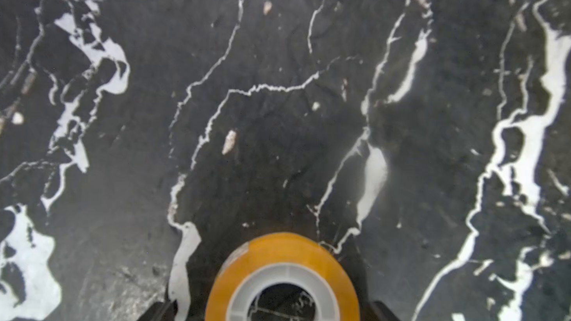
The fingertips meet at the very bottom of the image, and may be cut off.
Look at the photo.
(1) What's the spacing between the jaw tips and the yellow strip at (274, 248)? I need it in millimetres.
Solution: The fingertips are 25 mm from the yellow strip at (274, 248).
